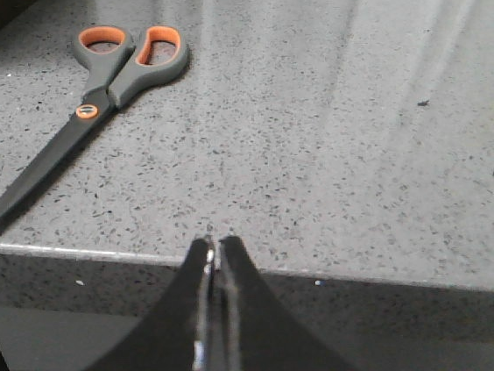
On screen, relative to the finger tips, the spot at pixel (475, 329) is lower.
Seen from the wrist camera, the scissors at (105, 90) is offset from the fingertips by 6.2 cm left.
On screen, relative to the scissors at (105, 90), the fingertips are lower.
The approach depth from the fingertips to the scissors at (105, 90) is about 14.2 cm.
